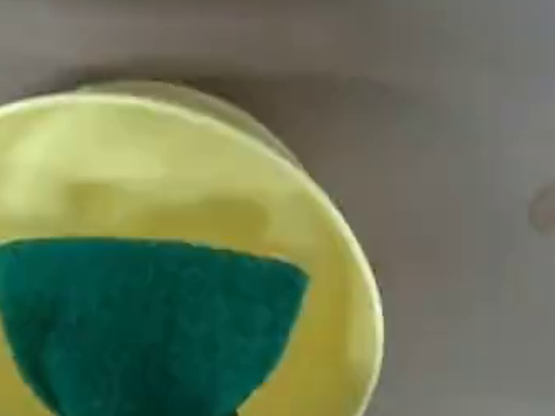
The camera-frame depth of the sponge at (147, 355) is 4.7 in.
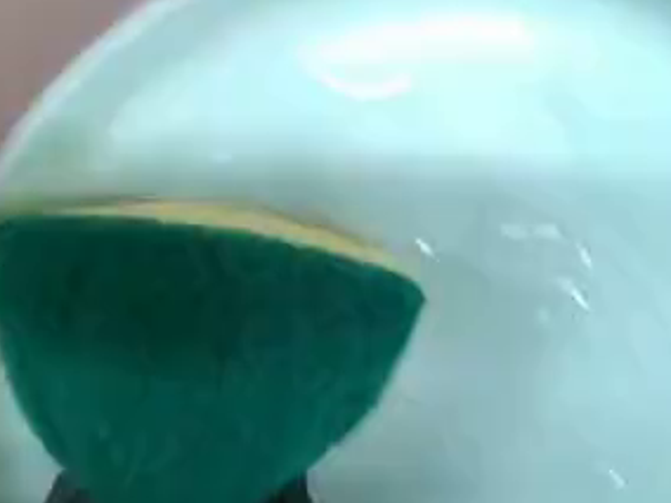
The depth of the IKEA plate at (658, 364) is 6.7 in.
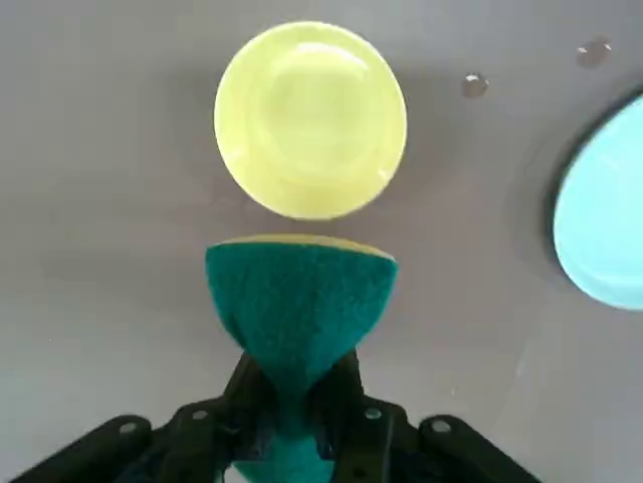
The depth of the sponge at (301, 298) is 4.8 in.
